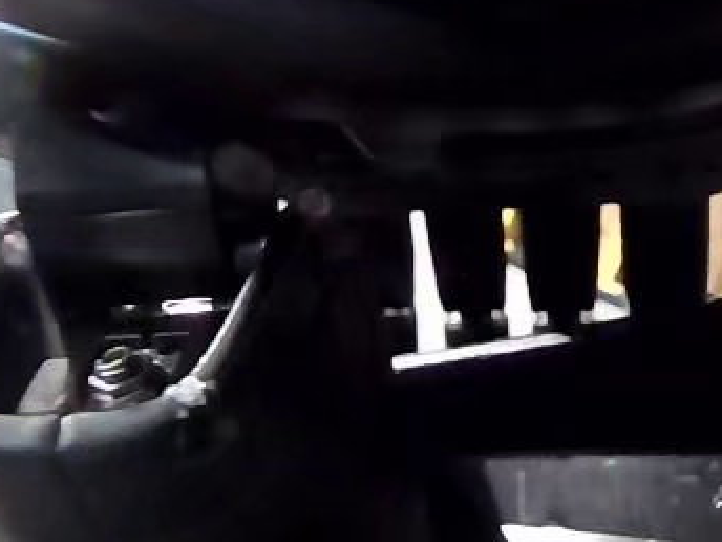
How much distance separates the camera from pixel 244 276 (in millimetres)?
73

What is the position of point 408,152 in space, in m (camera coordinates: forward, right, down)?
(0.068, 0.005, -0.012)

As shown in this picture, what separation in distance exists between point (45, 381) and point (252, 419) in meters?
0.024

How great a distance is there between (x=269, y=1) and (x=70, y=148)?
0.027 meters

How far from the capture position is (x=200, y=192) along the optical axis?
0.066m

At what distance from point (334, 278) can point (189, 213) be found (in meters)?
0.019

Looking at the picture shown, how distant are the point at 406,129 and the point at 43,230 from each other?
0.127 ft

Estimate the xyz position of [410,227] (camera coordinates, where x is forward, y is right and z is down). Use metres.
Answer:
(0.094, 0.007, -0.006)

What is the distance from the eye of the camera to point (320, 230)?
0.077m

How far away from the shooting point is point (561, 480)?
107mm

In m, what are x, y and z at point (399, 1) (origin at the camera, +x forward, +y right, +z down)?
(0.057, 0.003, -0.023)

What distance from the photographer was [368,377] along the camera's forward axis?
0.293ft

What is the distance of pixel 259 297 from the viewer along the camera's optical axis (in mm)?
68

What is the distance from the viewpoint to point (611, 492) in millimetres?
106

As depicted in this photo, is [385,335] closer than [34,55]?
No

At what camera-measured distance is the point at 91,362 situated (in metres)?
0.072

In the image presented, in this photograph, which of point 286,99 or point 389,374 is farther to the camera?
point 389,374

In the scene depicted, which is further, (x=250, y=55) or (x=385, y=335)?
(x=385, y=335)

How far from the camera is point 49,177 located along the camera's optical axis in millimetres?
70

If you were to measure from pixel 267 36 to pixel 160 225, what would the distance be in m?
0.022
